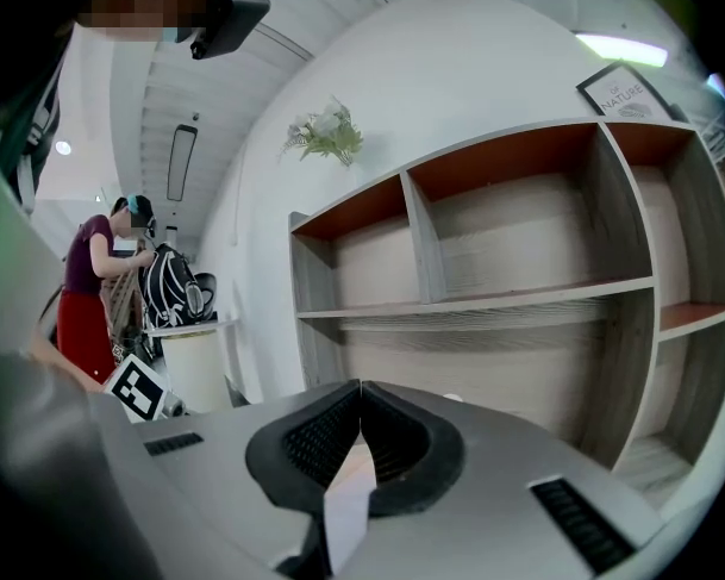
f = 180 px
Find the distance between pixel (501, 380) and the camera. No need to be exact. Answer: approx. 274 mm
Find the distance between pixel (294, 236) and the camera. No need to be exact. Answer: approx. 456 mm
Find the distance between pixel (376, 211) and the camera. No need to be exact. Answer: approx. 389 mm
Find the distance between pixel (310, 273) and the camera. No need to be exact. Answer: approx. 488 mm
Find the distance between pixel (449, 181) and the camera. No need to be exact. Answer: approx. 286 mm
Find the distance between pixel (238, 174) and the camera. No need to be exact. Answer: approx. 1296 mm
How distant is pixel (310, 273) from pixel (501, 380)? No need to be exact. Answer: approx. 515 mm
